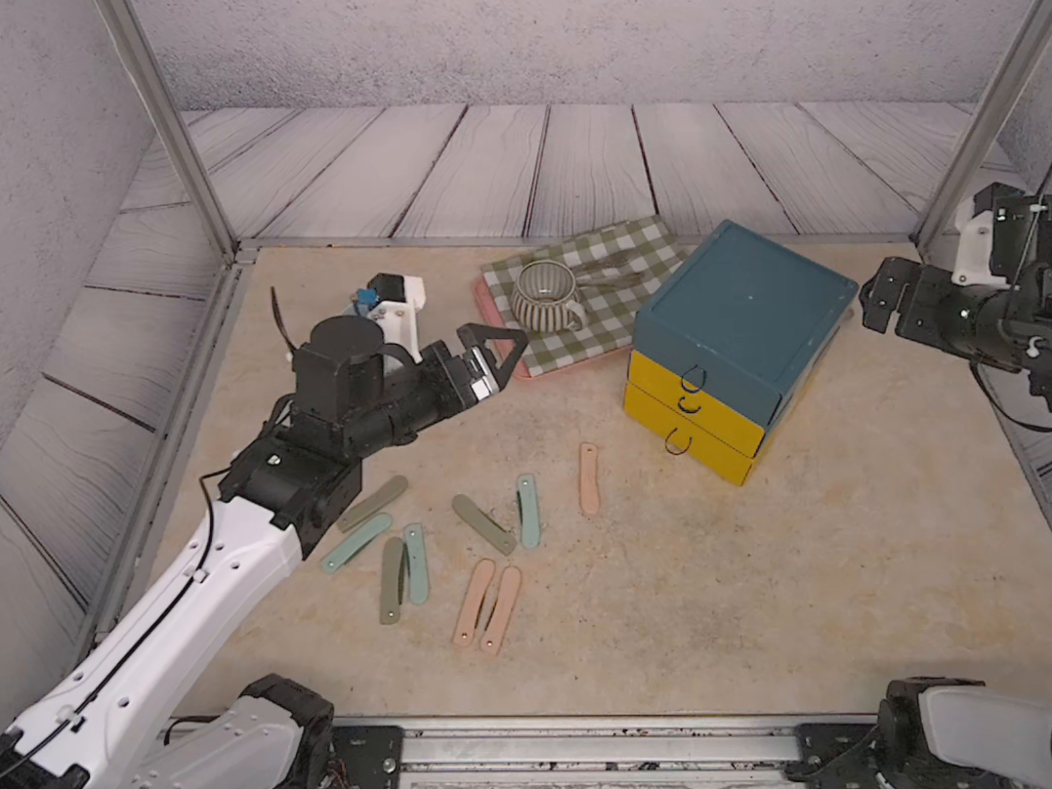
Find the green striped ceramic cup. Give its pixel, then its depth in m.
(543, 301), 1.061 m
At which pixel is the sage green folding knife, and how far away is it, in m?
(395, 551), 0.892 m
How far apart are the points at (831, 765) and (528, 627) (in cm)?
33.0
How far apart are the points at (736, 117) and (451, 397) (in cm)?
69.1
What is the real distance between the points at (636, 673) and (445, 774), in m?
0.223
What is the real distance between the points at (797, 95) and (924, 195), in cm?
31.3
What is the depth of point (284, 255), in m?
1.233
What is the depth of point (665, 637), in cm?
83.2
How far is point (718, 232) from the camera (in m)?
0.937
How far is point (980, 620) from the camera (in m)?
0.838
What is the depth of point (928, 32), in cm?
99.9
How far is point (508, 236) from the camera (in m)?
1.270
